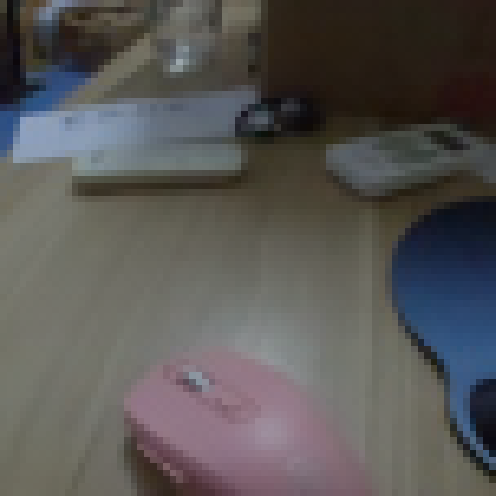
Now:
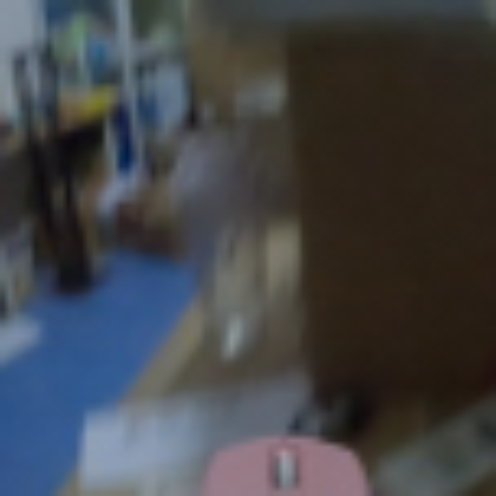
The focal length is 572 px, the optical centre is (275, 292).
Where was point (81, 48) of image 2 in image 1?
out of view
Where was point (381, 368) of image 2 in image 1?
[335, 75]
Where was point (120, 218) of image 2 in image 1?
[60, 26]
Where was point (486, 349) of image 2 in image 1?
[442, 71]
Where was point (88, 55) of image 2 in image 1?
out of view
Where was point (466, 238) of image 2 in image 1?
out of view
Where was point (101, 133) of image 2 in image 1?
out of view
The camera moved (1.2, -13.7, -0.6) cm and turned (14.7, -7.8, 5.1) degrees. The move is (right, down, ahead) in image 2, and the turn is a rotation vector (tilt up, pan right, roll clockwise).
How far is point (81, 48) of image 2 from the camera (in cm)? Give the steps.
Same point in image 1: out of view, so can't triangulate
Depth ~ 300.7 cm
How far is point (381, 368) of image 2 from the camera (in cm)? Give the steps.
Same point in image 1: (335, 75)
Lens distortion: too large to triangulate
Depth ~ 49.5 cm
